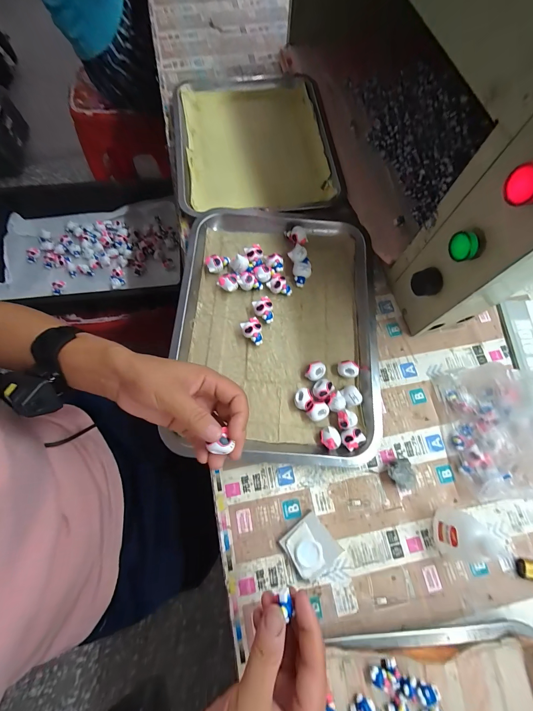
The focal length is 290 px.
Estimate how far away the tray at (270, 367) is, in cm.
38.6
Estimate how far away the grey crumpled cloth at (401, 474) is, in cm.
33.5
